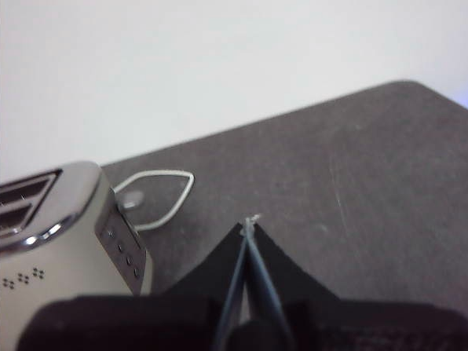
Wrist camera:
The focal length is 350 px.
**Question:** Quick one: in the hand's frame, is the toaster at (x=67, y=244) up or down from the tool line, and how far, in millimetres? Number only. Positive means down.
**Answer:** 112

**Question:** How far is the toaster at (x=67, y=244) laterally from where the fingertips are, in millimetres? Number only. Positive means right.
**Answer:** -165

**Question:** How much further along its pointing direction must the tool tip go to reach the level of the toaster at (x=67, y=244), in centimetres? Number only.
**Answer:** 15.5

